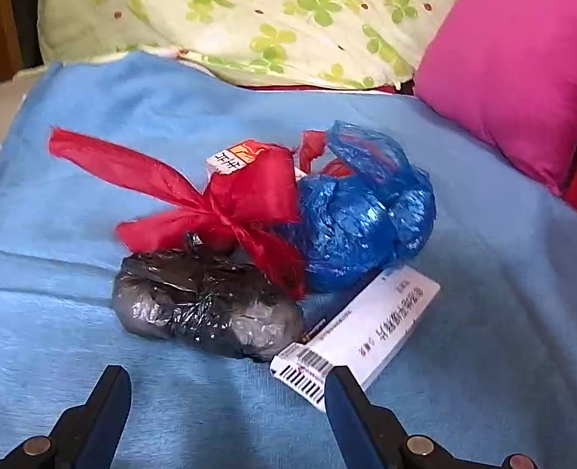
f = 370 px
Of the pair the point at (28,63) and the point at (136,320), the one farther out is the point at (28,63).
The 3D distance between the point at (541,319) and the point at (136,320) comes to 28 cm.
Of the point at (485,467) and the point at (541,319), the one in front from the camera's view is the point at (485,467).
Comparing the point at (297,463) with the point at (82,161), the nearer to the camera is the point at (297,463).
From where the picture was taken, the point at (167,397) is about 18 cm away.
